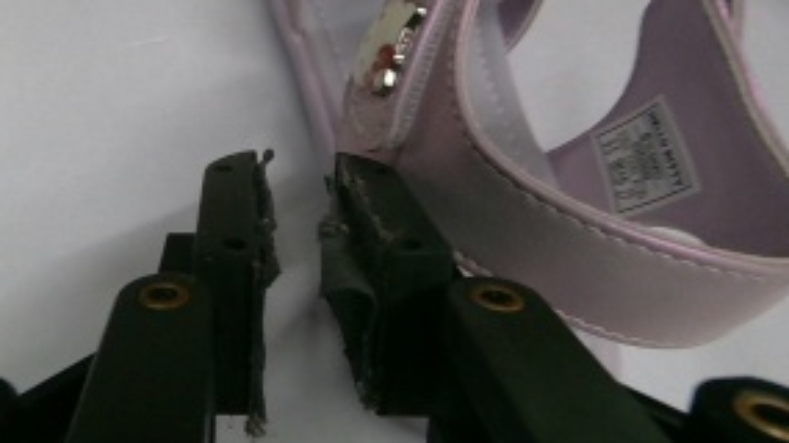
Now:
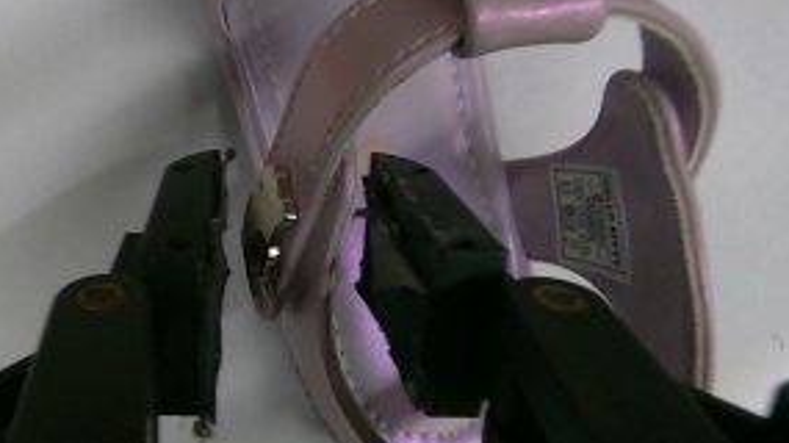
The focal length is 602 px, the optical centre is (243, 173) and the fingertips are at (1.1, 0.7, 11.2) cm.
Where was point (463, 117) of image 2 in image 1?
[502, 111]
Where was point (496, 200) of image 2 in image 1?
[546, 182]
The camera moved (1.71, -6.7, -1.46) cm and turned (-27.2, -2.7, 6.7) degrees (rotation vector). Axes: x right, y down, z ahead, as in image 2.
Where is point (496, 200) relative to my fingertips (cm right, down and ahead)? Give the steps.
In image 1: (546, 182)
Lens distortion: small
Without the rotation = (546, 182) rotated by (27.2, 2.7, -6.7) degrees = (607, -175)
Disparity in y = -175 - 200 = -375 px
Pixels from centre = -175 - 173 = -348 px
Depth = (focal length * move down - pixels from centre * move ahead) / disparity = (602 * (-6.7) - (-348) * (-1.46)) / (-375) = (-4033.4 - 508.08) / (-375) = -4541.48 / (-375) = 12.1 cm
Right of the camera = (x - centre x) * depth / focal length = (496 - 243) * 12.1 / 602 = 5.1 cm
Down from the camera = (y - centre y) * depth / focal length = (200 - 173) * 12.1 / 602 = 0.5 cm
Offset = (right, down, depth) - fingertips = (5.1, 0.5, 12.1) - (1.1, 0.7, 11.2) = (4.0, -0.2, 0.9) cm
If I closed now, would that point be between the fingertips? maybe
